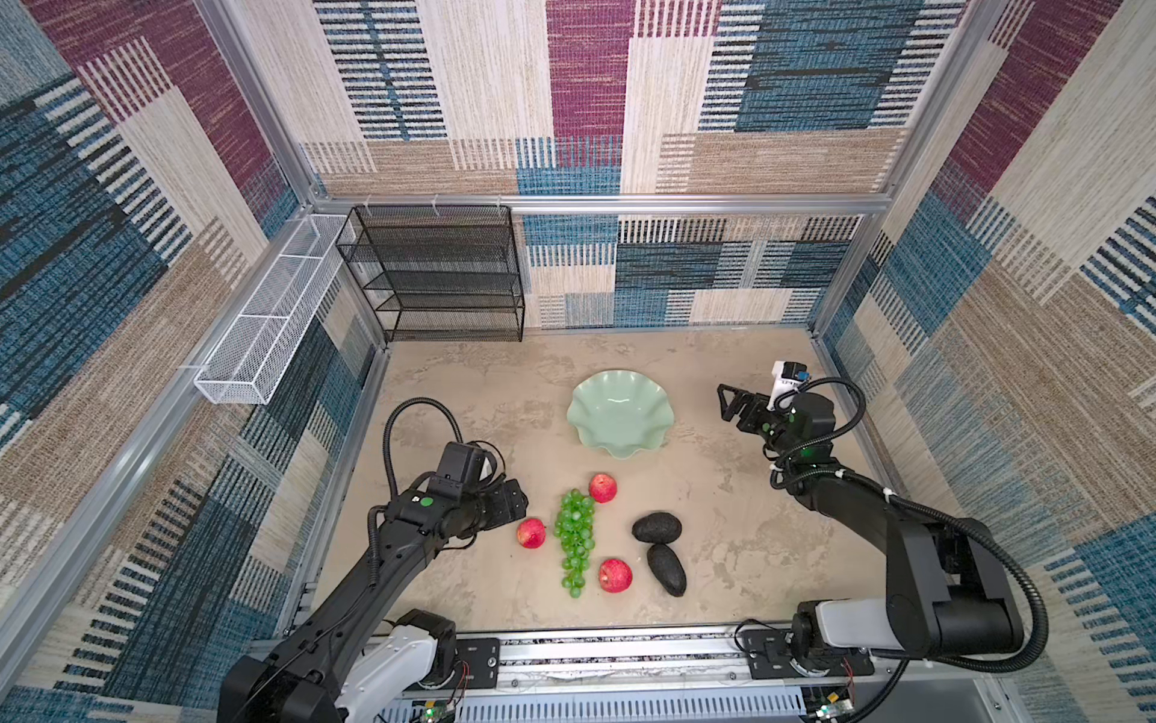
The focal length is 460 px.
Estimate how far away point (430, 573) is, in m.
0.845
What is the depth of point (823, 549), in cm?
86.4
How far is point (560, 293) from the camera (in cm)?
118.4
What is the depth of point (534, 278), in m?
1.148
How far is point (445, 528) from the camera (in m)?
0.575
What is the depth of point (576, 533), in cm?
85.0
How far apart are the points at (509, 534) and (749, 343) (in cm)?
77.1
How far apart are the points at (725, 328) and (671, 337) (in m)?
0.158
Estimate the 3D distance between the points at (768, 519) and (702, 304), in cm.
57.4
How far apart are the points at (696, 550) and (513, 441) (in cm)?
44.4
